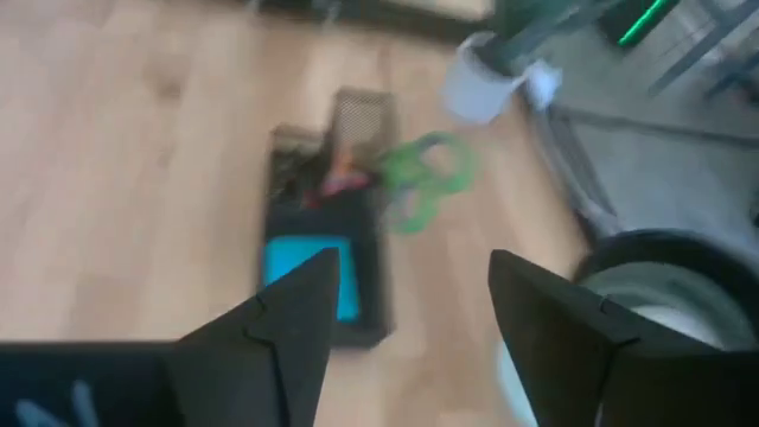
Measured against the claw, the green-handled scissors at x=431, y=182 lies right.
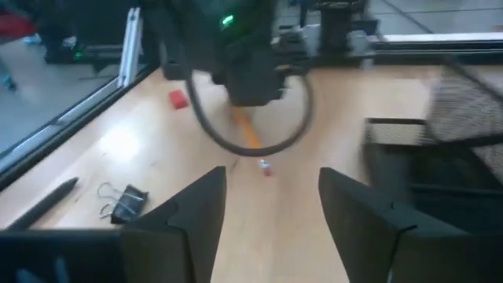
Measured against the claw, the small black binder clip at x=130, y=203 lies left.
